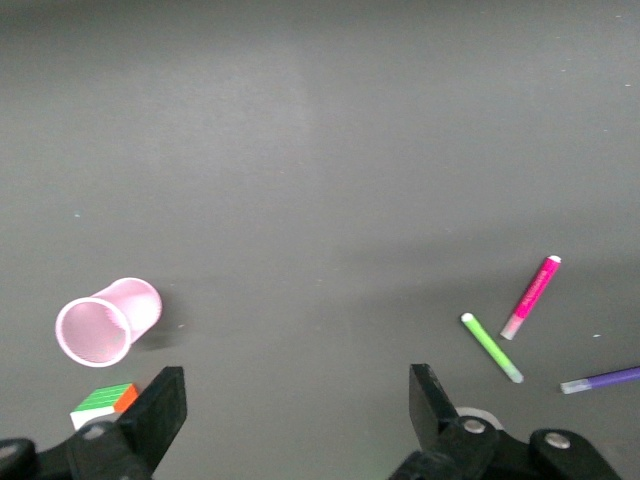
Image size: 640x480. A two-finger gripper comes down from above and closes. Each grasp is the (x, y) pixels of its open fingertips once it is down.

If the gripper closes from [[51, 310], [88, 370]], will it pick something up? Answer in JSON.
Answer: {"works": false, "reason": "slips"}

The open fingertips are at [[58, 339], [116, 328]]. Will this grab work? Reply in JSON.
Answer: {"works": true}

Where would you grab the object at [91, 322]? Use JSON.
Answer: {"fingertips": [[110, 282], [146, 343]]}

